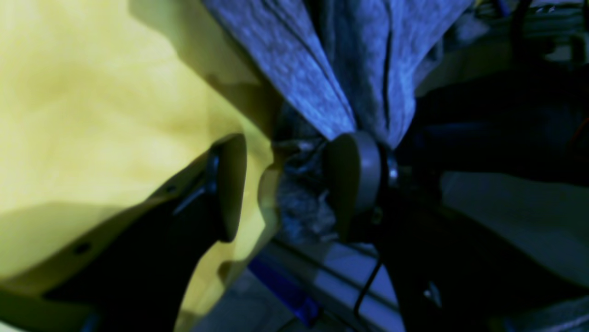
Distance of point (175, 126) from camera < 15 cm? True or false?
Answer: true
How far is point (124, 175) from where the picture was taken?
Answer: about 8.7 cm
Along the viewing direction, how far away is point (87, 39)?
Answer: about 7.3 cm
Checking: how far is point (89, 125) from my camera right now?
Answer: about 7.8 cm
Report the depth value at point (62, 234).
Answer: about 7.8 cm
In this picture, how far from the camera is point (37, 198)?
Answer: about 7.3 cm
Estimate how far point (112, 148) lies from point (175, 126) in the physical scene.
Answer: about 2.1 cm
